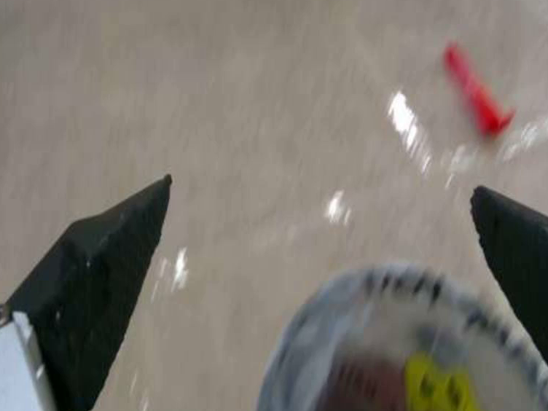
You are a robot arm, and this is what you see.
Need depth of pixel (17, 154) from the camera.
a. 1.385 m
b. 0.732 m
b
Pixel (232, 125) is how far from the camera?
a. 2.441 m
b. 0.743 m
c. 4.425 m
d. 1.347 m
b
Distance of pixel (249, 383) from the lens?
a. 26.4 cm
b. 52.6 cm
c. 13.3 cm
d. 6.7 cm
b
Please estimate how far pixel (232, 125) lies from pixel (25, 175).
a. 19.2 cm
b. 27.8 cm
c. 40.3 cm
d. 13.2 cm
c
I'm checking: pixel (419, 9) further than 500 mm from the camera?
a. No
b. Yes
b
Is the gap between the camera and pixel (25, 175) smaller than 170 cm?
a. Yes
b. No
a
